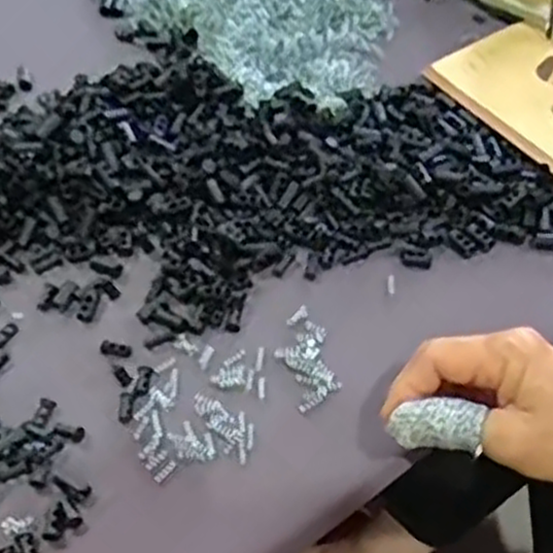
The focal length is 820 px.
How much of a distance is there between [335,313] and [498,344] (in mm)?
132

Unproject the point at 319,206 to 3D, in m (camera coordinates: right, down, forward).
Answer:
(0.029, -0.041, 0.520)

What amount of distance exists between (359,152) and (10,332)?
0.236m

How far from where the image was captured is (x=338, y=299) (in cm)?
47.9

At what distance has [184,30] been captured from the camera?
0.668 metres

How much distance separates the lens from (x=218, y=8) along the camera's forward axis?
0.663m

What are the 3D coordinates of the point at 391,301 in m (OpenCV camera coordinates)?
(0.067, 0.014, 0.474)

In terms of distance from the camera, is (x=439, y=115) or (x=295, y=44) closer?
(x=439, y=115)

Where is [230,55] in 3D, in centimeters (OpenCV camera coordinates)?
(-2.7, -15.1, 62.7)

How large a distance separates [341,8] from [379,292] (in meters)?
0.265

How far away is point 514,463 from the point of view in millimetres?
350

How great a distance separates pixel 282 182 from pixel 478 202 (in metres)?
0.123

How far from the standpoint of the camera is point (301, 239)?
513mm

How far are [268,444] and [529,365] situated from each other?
0.148 m

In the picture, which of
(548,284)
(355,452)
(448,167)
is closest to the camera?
(355,452)

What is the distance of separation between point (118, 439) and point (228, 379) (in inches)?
2.54

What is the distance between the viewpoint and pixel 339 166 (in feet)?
1.744

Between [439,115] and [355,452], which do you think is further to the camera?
[439,115]

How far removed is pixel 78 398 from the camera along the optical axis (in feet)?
1.537

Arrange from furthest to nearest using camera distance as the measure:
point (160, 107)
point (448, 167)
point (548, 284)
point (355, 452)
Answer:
1. point (160, 107)
2. point (448, 167)
3. point (548, 284)
4. point (355, 452)

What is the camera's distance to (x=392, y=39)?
0.628 metres

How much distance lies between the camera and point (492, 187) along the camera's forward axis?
49.8cm
